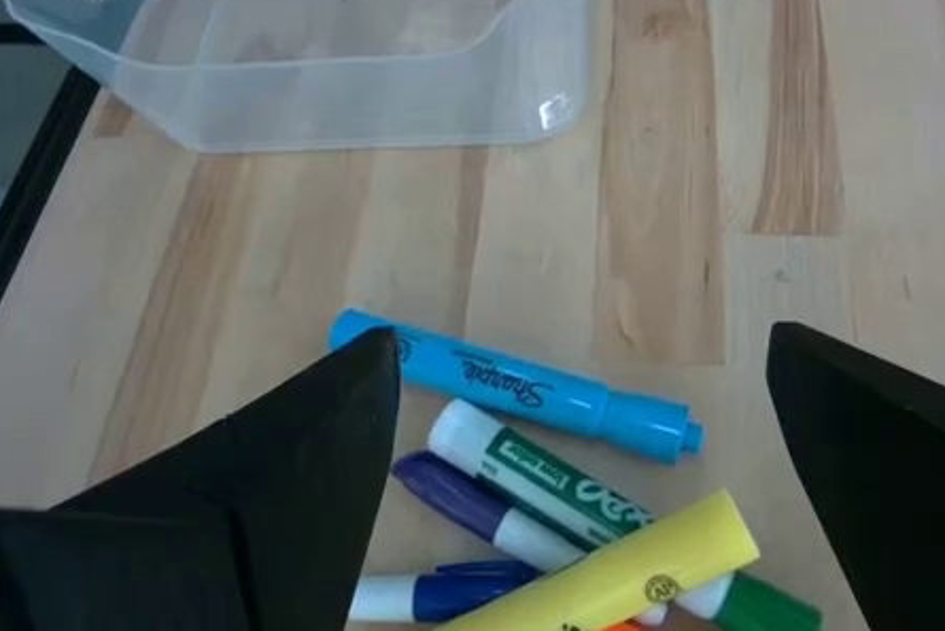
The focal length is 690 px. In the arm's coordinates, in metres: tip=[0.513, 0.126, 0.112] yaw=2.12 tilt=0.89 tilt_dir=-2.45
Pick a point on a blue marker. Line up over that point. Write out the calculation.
Blue marker: pixel (527, 389)
Going straight down, the gripper lands at: (639, 494)
Offset right in the image ~ -0.031 m
Offset up in the image ~ 0.028 m
Image right, in the arm's axes = (cos(yaw), sin(yaw)) = (cos(2.12), sin(2.12)) = (-0.522, 0.853)
Image up, in the arm's axes = (-sin(yaw), cos(yaw)) = (-0.853, -0.522)
Move = offset right * image right + offset up * image up = -0.031 * (-0.522, 0.853) + 0.028 * (-0.853, -0.522) = (-0.008, -0.041) m
Goal = tip + move = (0.513, 0.126) + (-0.008, -0.041) = (0.505, 0.085) m
Distance to move = sqrt((-0.008)**2 + (-0.041)**2) = 0.042 m
Already lined up (within 0.02 m)? 0.042 >= 0.02, so no
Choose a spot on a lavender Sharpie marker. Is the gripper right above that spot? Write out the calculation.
Lavender Sharpie marker: pixel (438, 483)
Going straight down, the gripper lands at: (639, 494)
Offset right in the image ~ -0.058 m
Offset up in the image ~ 0.003 m
Image right, in the arm's axes = (cos(yaw), sin(yaw)) = (cos(2.12), sin(2.12)) = (-0.522, 0.853)
Image up, in the arm's axes = (-sin(yaw), cos(yaw)) = (-0.853, -0.522)
Move = offset right * image right + offset up * image up = -0.058 * (-0.522, 0.853) + 0.003 * (-0.853, -0.522) = (0.028, -0.051) m
Goal = tip + move = (0.513, 0.126) + (0.028, -0.051) = (0.541, 0.075) m
Distance to move = sqrt(0.028**2 + (-0.051)**2) = 0.058 m
Lined up (within 0.02 m)? 0.058 >= 0.02, so no
